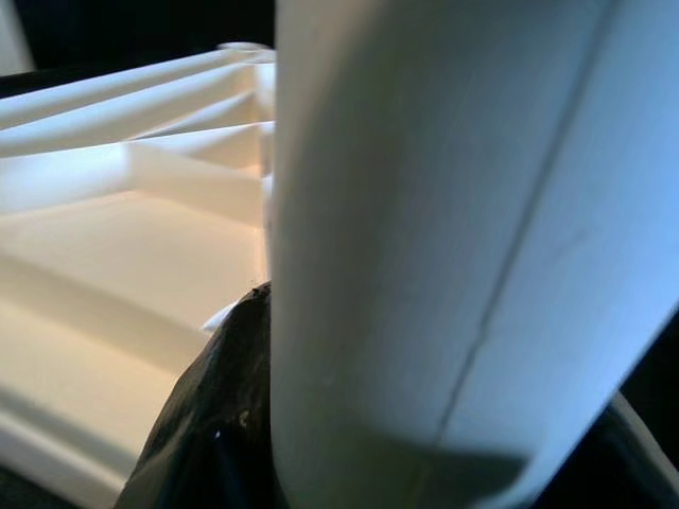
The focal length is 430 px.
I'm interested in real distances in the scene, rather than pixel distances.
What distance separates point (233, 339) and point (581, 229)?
1.91 inches

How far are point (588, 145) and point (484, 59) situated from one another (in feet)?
0.045

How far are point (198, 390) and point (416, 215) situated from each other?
0.038 m

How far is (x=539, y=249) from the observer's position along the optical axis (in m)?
0.047

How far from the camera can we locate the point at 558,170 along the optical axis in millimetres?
44

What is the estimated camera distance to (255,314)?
6.8 centimetres

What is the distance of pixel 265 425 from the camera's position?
0.190 feet

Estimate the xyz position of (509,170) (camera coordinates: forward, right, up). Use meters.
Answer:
(0.044, 0.018, 0.008)

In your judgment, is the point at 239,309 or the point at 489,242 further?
the point at 239,309

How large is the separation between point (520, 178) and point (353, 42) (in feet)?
0.072

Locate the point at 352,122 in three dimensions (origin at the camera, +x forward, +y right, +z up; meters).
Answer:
(0.045, 0.002, 0.013)

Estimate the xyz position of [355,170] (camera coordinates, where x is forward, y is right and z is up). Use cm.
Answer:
(4.7, 0.2, 0.8)

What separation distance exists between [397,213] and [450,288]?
0.036 feet

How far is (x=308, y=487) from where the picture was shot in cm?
5.8

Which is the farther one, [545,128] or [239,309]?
[239,309]

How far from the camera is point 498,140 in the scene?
4.3 centimetres

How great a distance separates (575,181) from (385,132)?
0.067 feet

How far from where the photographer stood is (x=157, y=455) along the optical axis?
0.057 m

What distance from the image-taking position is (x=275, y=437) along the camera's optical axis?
0.193 ft

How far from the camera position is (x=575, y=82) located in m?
0.041
